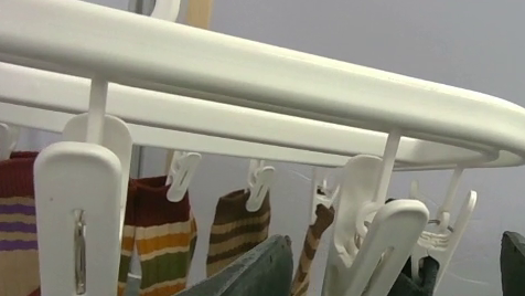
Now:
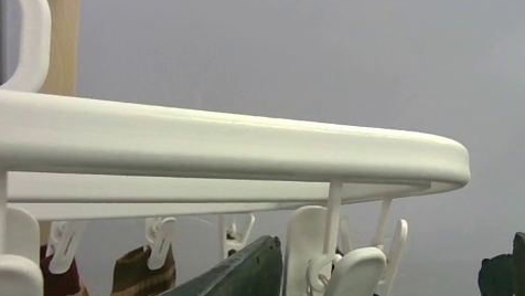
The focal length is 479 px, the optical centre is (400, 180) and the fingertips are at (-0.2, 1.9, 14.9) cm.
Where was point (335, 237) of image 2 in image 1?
[385, 188]
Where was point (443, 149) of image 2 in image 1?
[510, 115]
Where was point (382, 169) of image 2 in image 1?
[439, 126]
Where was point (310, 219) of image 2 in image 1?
[366, 168]
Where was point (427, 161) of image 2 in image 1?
[490, 126]
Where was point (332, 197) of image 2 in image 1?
[388, 148]
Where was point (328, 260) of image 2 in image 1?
[375, 208]
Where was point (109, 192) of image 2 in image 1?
[206, 124]
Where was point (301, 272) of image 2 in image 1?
[350, 218]
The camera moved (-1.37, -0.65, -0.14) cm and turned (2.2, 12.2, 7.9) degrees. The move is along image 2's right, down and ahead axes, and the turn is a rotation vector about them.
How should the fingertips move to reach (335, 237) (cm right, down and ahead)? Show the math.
Same point in image 1: (385, 188)
Lens distortion: small
With the camera's turn undone = (385, 188) rotated by (-2.2, -12.2, -7.9) degrees = (283, 216)
Parallax in x = 283 - 335 = -52 px
Pixels from centre = 283 - 400 = -117 px
Depth = (focal length * move right - pixels from centre * move ahead) / parallax = (479 * (-1.37) - (-117) * (-0.14)) / (-52) = (-656.23 - 16.38) / (-52) = -672.61 / (-52) = 12.9 cm
Right of the camera = (x - centre x) * depth / focal length = (335 - 400) * 12.9 / 479 = -1.8 cm
Down from the camera = (y - centre y) * depth / focal length = (237 - 180) * 12.9 / 479 = 1.5 cm
Offset = (right, down, depth) - fingertips = (-1.8, 1.5, 12.9) - (-0.2, 1.9, 14.9) = (-1.6, -0.4, -2.0) cm
Between the fingers? maybe
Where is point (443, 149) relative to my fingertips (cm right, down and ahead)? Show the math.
Same point in image 1: (510, 115)
Lens distortion: small
With the camera's turn undone = (510, 115) rotated by (-2.2, -12.2, -7.9) degrees = (398, 128)
Parallax in x = 398 - 443 = -45 px
Pixels from centre = 398 - 400 = -2 px
Depth = (focal length * move right - pixels from centre * move ahead) / parallax = (479 * (-1.37) - (-2) * (-0.14)) / (-45) = (-656.23 - 0.28) / (-45) = -656.51 / (-45) = 14.6 cm
Right of the camera = (x - centre x) * depth / focal length = (443 - 400) * 14.6 / 479 = 1.3 cm
Down from the camera = (y - centre y) * depth / focal length = (149 - 180) * 14.6 / 479 = -0.9 cm
Offset = (right, down, depth) - fingertips = (1.3, -0.9, 14.6) - (-0.2, 1.9, 14.9) = (1.5, -2.8, -0.3) cm
Between the fingers? no
